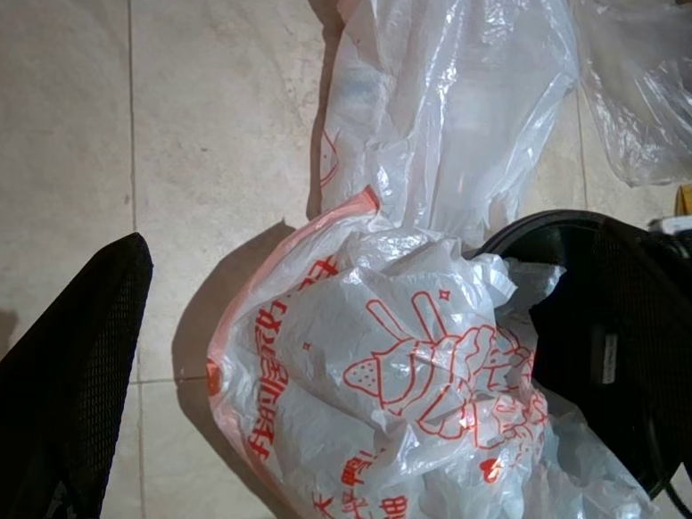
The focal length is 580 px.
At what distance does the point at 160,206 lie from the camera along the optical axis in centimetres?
62.3

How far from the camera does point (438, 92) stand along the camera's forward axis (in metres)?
0.648

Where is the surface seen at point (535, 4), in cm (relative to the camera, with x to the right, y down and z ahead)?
(20.6, -27.8, 64.4)

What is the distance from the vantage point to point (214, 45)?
26.11 inches

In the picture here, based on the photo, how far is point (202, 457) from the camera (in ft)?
2.008

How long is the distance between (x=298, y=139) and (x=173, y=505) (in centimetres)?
43.1

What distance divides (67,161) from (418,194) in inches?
14.82

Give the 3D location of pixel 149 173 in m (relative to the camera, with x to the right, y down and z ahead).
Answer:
(-0.215, -0.093, 0.622)

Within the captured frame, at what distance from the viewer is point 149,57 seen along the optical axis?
63.5 centimetres

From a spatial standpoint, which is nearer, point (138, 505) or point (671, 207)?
point (138, 505)

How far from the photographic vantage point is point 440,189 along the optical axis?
661 millimetres

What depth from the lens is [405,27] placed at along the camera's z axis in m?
0.601

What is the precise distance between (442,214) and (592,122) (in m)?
0.342

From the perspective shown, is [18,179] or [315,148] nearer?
[18,179]

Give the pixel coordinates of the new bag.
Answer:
(391,396)

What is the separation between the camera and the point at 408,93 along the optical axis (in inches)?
23.70

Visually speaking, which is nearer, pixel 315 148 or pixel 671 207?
pixel 315 148

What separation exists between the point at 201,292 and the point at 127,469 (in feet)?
0.651
